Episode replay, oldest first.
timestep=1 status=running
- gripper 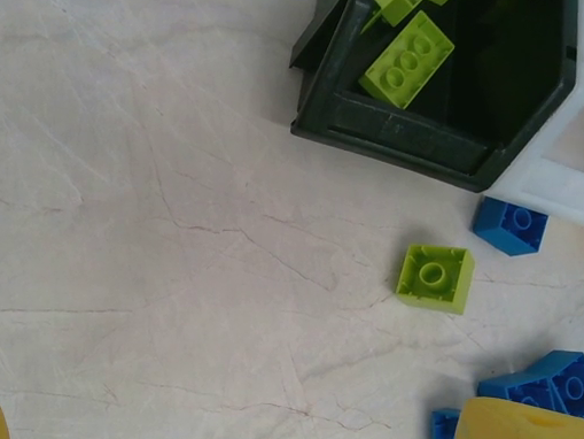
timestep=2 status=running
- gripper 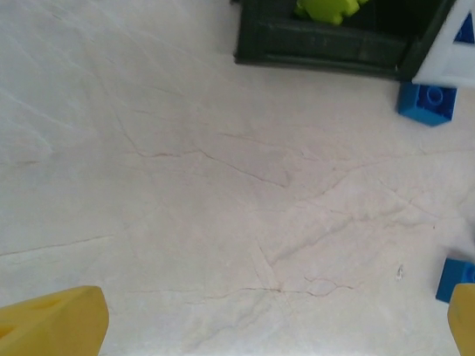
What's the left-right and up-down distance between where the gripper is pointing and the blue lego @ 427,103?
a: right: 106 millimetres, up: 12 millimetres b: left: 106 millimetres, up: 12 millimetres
a: right: 106 millimetres, up: 12 millimetres

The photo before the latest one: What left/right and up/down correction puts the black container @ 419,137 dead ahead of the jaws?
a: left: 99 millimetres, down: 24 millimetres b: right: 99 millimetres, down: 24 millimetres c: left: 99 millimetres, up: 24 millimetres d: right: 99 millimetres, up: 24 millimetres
d: right: 99 millimetres, up: 24 millimetres

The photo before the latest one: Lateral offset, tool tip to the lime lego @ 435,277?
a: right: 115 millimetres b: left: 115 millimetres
a: right: 115 millimetres

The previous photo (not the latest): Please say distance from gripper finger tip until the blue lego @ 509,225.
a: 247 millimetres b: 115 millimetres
a: 247 millimetres

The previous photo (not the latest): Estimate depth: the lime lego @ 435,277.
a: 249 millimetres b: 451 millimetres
a: 249 millimetres

